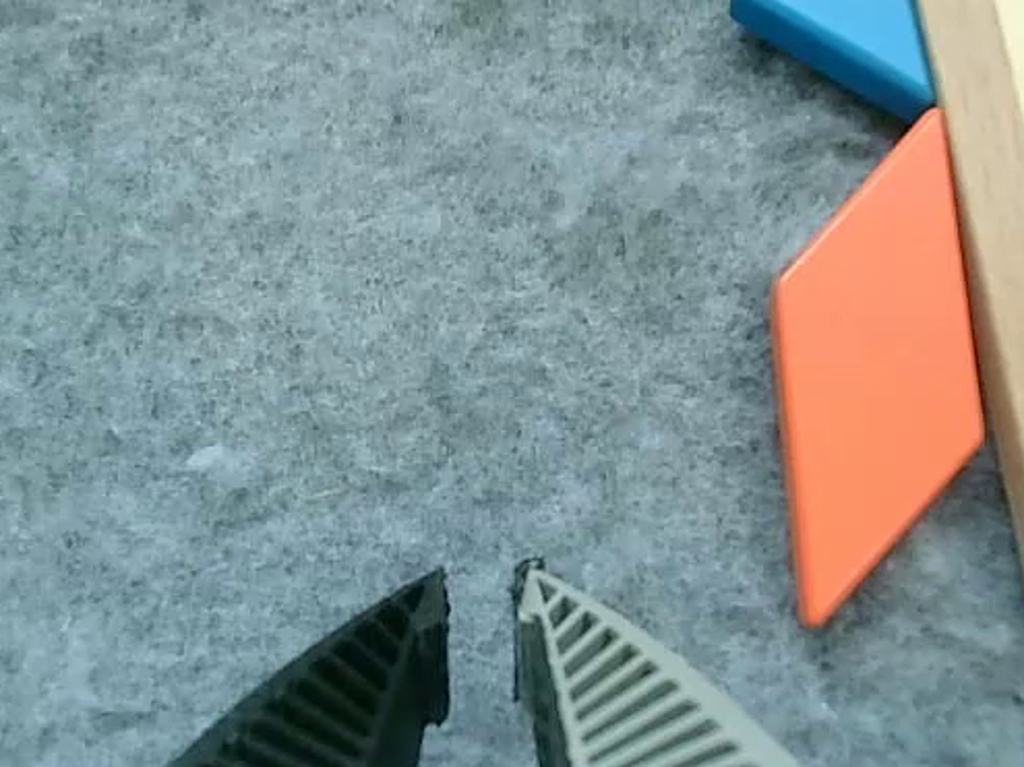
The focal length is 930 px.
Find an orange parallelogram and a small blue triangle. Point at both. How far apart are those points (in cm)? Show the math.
Orange parallelogram: pixel (874, 327), depth ≈ 12.9 cm
Small blue triangle: pixel (845, 19), depth ≈ 13.7 cm
Difference across the image ≈ 4.6 cm
Depth difference = 13.7 - 12.9 = 0.8 cm
Total distance = sqrt(difference across the image^2 + depth difference^2) = sqrt(4.6^2 + 0.8^2) = 4.7 cm
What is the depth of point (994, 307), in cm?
12.7
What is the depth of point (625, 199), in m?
0.148
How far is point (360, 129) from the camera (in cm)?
15.8
